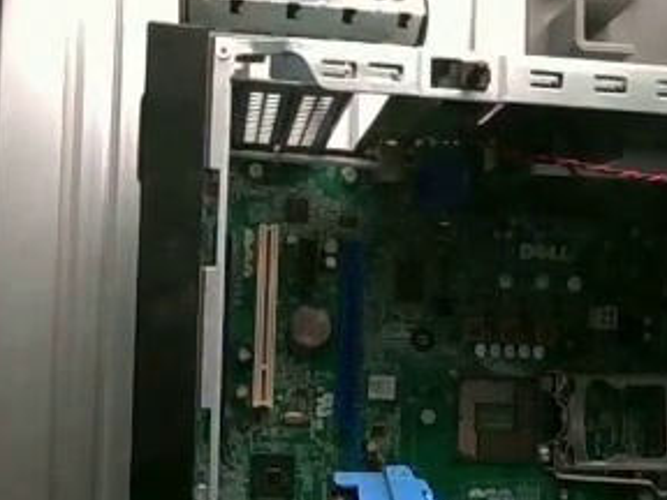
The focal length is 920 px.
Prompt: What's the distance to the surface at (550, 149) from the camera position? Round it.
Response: The depth is 0.32 metres.

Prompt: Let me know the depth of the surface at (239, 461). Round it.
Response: Somewhere near 0.43 metres.

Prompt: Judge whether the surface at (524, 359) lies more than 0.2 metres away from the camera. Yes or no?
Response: Yes.

